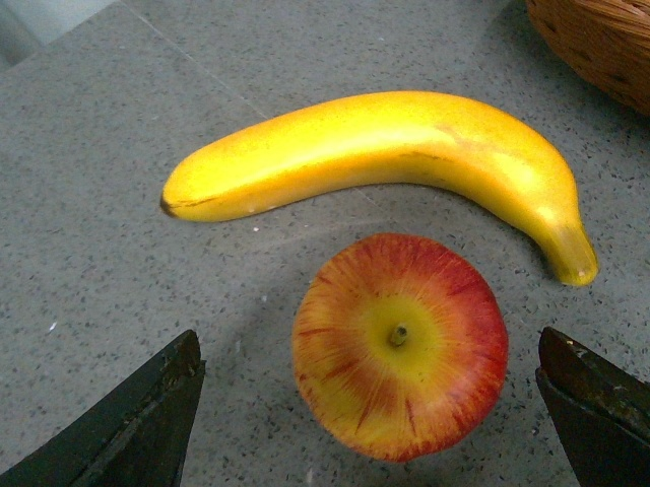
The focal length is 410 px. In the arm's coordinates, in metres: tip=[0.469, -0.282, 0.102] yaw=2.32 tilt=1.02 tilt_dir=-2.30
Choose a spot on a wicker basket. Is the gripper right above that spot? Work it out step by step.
Wicker basket: at (599, 36)
Spot straight below the gripper: (361, 343)
Error right in the picture ~ 0.102 m
Error up in the picture ~ 0.127 m
Picture right, in the arm's axes = (cos(yaw), sin(yaw)) = (cos(2.32), sin(2.32)) = (-0.681, 0.732)
Picture up, in the arm's axes = (-sin(yaw), cos(yaw)) = (-0.732, -0.681)
Move = error right * picture right + error up * picture up = 0.102 * (-0.681, 0.732) + 0.127 * (-0.732, -0.681) = (-0.162, -0.012) m
Target = tip + move = (0.469, -0.282) + (-0.162, -0.012) = (0.307, -0.294) m
Length of the move = sqrt((-0.162)**2 + (-0.012)**2) = 0.162 m
Lined up (within 0.02 m)? 0.162 >= 0.02, so no
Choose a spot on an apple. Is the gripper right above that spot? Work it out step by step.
Apple: at (400, 335)
Spot straight below the gripper: (361, 343)
Error right in the picture ~ 0.011 m
Error up in the picture ~ 0.002 m
Picture right, in the arm's axes = (cos(yaw), sin(yaw)) = (cos(2.32), sin(2.32)) = (-0.681, 0.732)
Picture up, in the arm's axes = (-sin(yaw), cos(yaw)) = (-0.732, -0.681)
Move = error right * picture right + error up * picture up = 0.011 * (-0.681, 0.732) + 0.002 * (-0.732, -0.681) = (-0.009, 0.007) m
Target = tip + move = (0.469, -0.282) + (-0.009, 0.007) = (0.460, -0.275) m
Length of the move = sqrt((-0.009)**2 + 0.007**2) = 0.011 m
Lined up (within 0.02 m)? 0.011 < 0.02, so yes
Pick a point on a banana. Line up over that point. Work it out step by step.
Banana: at (452, 142)
Spot straight below the gripper: (361, 343)
Error right in the picture ~ 0.040 m
Error up in the picture ~ 0.090 m
Picture right, in the arm's axes = (cos(yaw), sin(yaw)) = (cos(2.32), sin(2.32)) = (-0.681, 0.732)
Picture up, in the arm's axes = (-sin(yaw), cos(yaw)) = (-0.732, -0.681)
Move = error right * picture right + error up * picture up = 0.040 * (-0.681, 0.732) + 0.090 * (-0.732, -0.681) = (-0.093, -0.032) m
Target = tip + move = (0.469, -0.282) + (-0.093, -0.032) = (0.376, -0.314) m
Length of the move = sqrt((-0.093)**2 + (-0.032)**2) = 0.098 m
Lined up already (within 0.02 m)? 0.098 >= 0.02, so no
